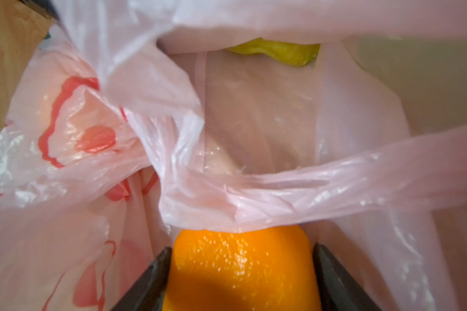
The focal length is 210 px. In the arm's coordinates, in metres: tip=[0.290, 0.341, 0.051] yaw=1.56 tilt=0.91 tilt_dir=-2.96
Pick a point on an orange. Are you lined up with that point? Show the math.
Orange: pixel (241, 279)
Spot straight below the gripper: (241, 256)
Offset right in the image ~ 0.004 m
Offset up in the image ~ -0.005 m
Image right, in the arm's axes = (cos(yaw), sin(yaw)) = (cos(1.56), sin(1.56)) = (0.011, 1.000)
Image up, in the arm's axes = (-sin(yaw), cos(yaw)) = (-1.000, 0.011)
Move = offset right * image right + offset up * image up = 0.004 * (0.011, 1.000) + (-0.005) * (-1.000, 0.011) = (0.005, 0.004) m
Target = tip + move = (0.290, 0.341) + (0.005, 0.004) = (0.295, 0.345) m
Distance to move = sqrt(0.005**2 + 0.004**2) = 0.006 m
Lined up (within 0.02 m)? 0.006 < 0.02, so yes
